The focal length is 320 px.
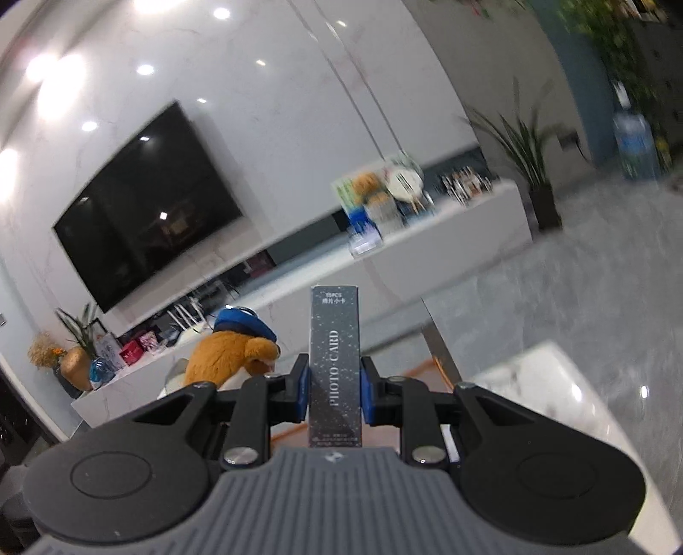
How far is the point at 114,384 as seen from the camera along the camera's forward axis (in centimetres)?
174.7

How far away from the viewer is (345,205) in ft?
4.999

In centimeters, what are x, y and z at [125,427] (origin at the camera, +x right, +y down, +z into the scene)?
(-4.9, 3.2, 5.7)

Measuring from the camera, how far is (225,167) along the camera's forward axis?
146.0cm

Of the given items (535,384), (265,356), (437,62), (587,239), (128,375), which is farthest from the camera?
(128,375)

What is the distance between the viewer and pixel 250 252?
1.647 metres

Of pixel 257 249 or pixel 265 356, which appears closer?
pixel 265 356

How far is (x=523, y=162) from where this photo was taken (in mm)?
1354

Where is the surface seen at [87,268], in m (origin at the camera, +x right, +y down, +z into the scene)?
(-1.564, -0.118, 1.562)

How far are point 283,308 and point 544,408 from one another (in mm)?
1279

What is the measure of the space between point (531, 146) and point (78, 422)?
12.761 feet

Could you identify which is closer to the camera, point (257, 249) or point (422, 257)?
point (422, 257)

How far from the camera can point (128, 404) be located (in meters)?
1.808

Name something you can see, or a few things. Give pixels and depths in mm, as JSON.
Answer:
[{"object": "dark photo-card box", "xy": [335, 367], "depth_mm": 124}, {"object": "black TV", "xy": [145, 205], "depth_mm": 1422}]

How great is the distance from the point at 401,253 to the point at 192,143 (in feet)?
3.651

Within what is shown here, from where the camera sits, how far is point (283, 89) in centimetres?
130.6

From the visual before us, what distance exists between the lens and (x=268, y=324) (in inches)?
59.75

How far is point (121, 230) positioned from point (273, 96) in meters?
1.089
